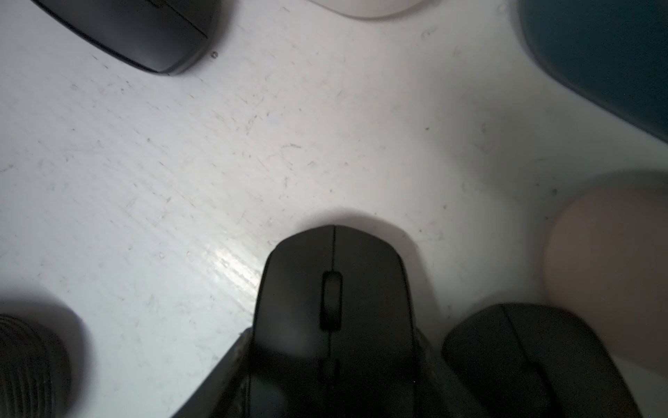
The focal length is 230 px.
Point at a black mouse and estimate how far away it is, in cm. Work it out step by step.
Position in the image: (332, 359)
Opposite edges: (254, 321), (413, 321)
Size in the image = 413 − 254 = 159 px
Actual size ≈ 5.4 cm
Distance = focal length × actual size / size in the image = 230 × 5.4 / 159 = 7.8 cm
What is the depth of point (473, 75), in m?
0.098
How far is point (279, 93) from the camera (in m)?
0.105
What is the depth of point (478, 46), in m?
0.098
